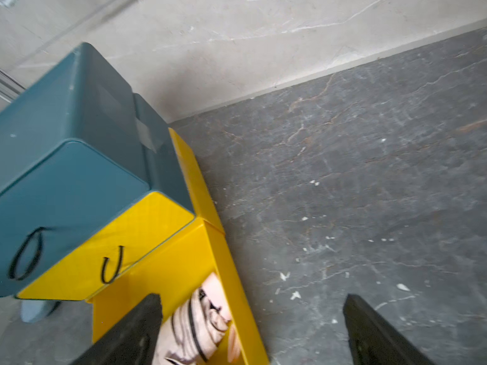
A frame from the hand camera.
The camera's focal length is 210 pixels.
Query: side-to-side offset of the black strap handle seen at (121, 248) from fingertips
A rough figure will do.
Result: 6 inches to the left
Query: how far left-right is the yellow drawer seen at (154, 218) relative to the hand
A rough figure will do.
Result: 5 inches to the left
Query: How far in front of the end effector tip, along its axis, is the yellow drawer seen at (154, 218)? A rough figure will do.
Result: 5 inches
